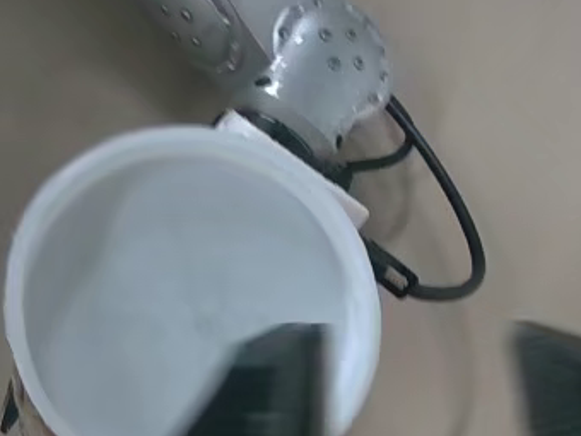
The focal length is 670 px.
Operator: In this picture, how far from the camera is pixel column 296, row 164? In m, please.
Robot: I'd estimate 0.122 m.
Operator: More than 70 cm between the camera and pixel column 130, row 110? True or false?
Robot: false
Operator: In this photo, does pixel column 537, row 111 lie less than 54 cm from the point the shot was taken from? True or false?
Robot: true
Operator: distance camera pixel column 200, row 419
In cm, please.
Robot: I'd estimate 7.2 cm.
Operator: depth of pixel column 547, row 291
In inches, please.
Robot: Close to 12.6 in.
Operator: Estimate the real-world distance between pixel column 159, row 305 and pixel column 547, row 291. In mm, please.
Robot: Straight line: 250 mm.
